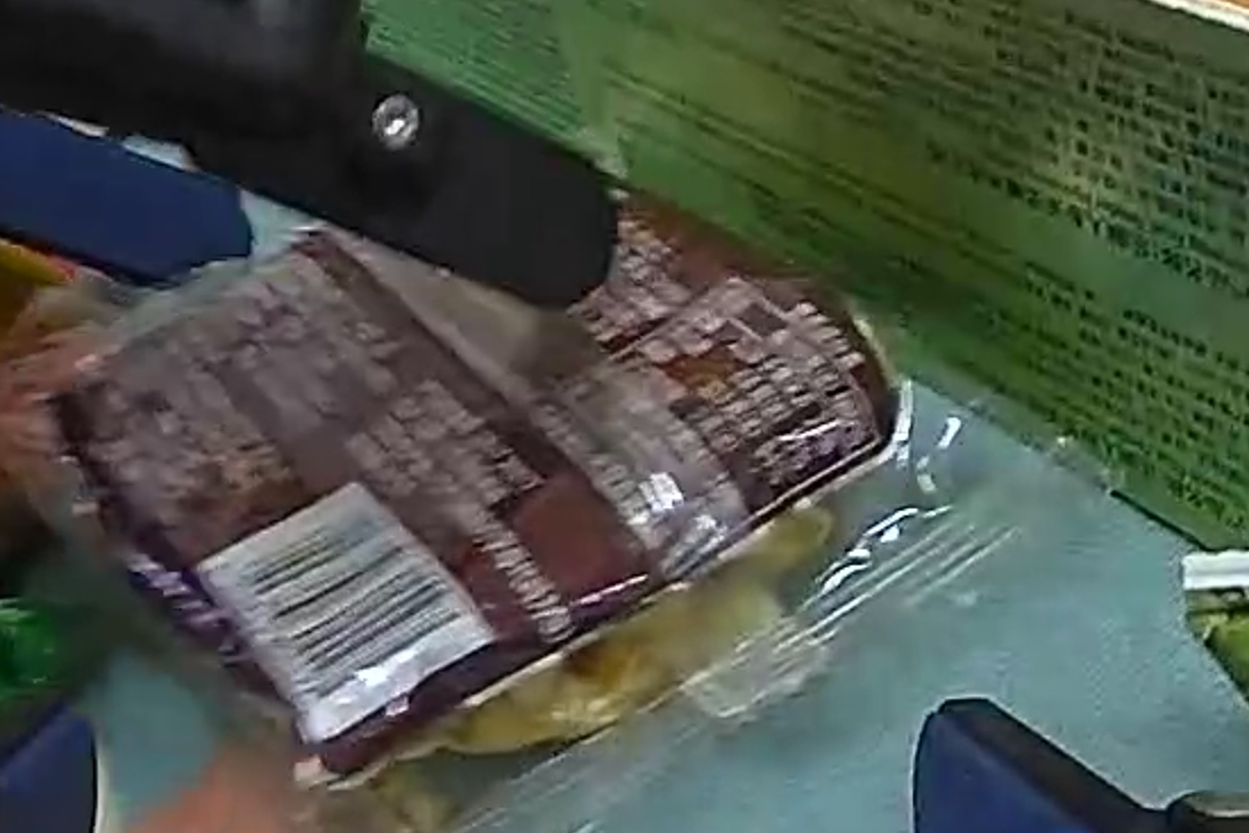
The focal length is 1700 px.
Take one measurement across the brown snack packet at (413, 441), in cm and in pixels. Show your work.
Real span ≈ 8.0 cm
Endpoints: (137, 595), (743, 259)
Span in the image = √((743 − 137)² + (595 − 259)²) = 693 px
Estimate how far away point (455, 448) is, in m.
0.180
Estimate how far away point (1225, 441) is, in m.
0.172
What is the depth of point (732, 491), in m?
0.175
